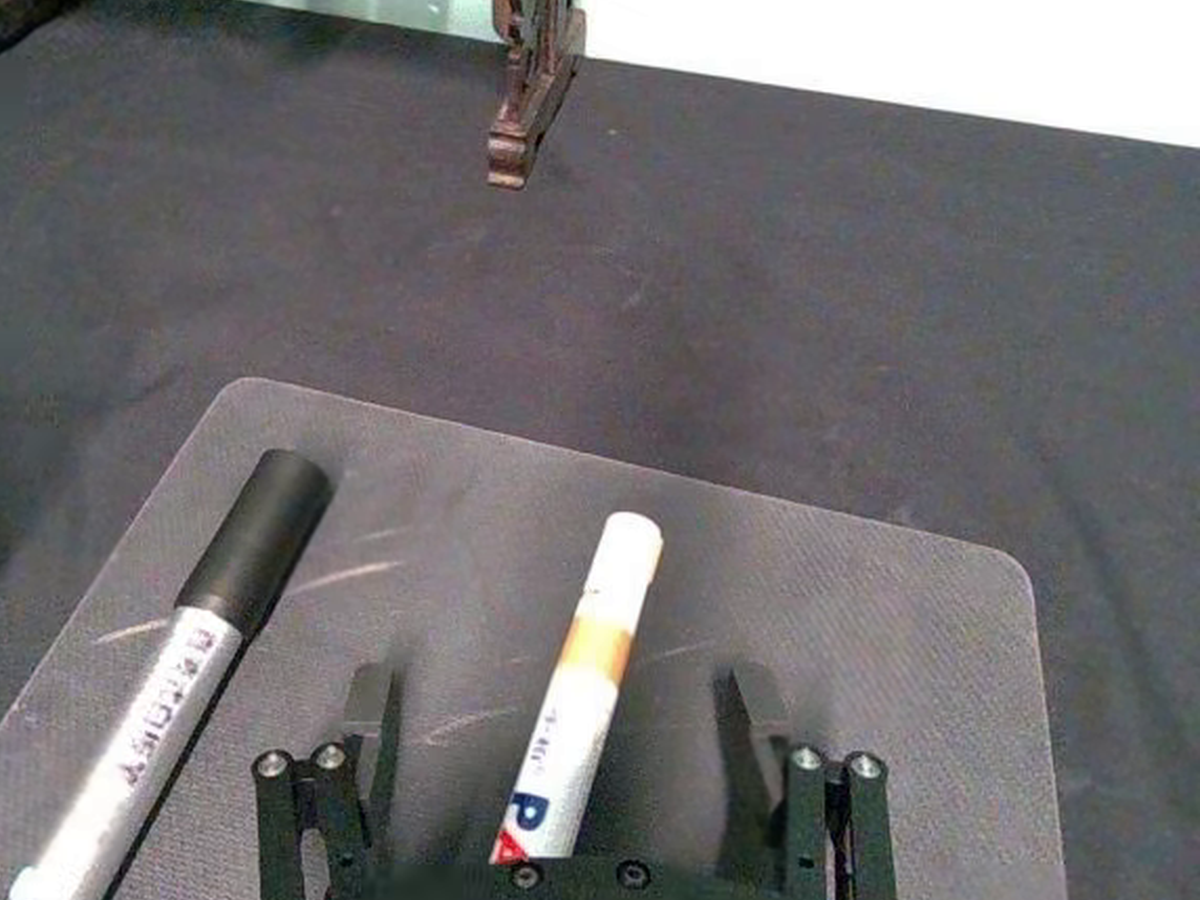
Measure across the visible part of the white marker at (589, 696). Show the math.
Real size ≈ 1.4 cm
Edges: (549, 683), (613, 705)
Size in the image = √((613 - 549)² + (705 - 683)²) = 68 px
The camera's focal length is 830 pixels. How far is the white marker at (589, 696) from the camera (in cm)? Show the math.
Depth = focal length × real size / size in the image = 830 × 1.4 / 68 = 17.1 cm
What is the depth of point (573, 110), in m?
0.34
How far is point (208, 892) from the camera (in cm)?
16.5
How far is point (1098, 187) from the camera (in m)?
0.30
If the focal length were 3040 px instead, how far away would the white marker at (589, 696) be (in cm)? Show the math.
Depth = focal length × real size / size in the image = 3040 × 1.4 / 68 = 62.6 cm
